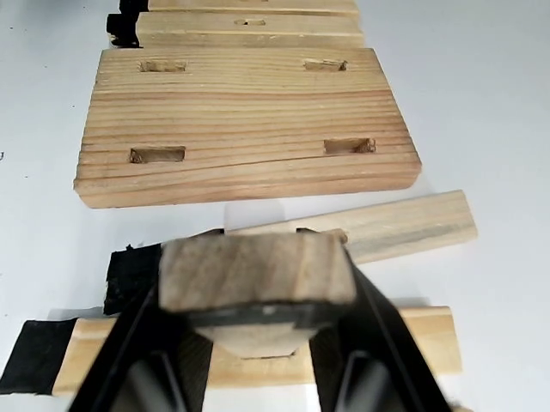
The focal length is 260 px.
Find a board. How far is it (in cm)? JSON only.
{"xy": [192, 124], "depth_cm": 18.1}
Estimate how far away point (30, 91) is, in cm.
21.3
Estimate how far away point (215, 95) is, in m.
0.192
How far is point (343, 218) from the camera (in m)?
0.166
